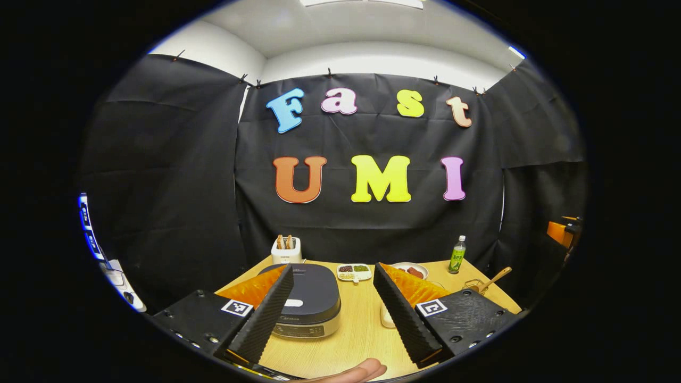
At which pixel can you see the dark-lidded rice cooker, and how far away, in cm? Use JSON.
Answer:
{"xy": [305, 306], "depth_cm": 26.8}

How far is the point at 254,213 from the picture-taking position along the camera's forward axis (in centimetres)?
94.7

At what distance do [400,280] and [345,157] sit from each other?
0.902 m

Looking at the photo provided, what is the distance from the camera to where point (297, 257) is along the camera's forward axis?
2.080ft

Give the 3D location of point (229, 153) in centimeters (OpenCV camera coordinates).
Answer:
(-67.5, -27.4, 86.0)

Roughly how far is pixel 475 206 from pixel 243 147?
61.20 inches

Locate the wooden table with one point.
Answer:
[357, 340]

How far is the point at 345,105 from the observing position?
36.62 inches

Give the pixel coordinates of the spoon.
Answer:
(493, 280)

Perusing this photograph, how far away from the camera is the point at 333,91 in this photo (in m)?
0.927

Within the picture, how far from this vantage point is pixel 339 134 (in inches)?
37.60

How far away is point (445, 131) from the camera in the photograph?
872mm

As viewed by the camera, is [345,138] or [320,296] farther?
[345,138]

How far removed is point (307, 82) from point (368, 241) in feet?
4.142

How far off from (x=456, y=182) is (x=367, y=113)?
72.8cm

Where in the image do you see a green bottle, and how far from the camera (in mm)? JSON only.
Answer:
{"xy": [457, 256], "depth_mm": 591}

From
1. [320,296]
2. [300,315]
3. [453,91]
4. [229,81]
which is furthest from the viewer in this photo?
[453,91]

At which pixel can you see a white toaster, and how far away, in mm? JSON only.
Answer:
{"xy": [286, 254], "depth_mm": 611}

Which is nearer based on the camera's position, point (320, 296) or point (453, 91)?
point (320, 296)

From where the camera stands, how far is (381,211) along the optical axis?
3.084 ft

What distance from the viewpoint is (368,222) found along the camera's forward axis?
939 millimetres

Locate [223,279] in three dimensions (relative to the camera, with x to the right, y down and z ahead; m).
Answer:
(-0.735, 0.624, 0.754)
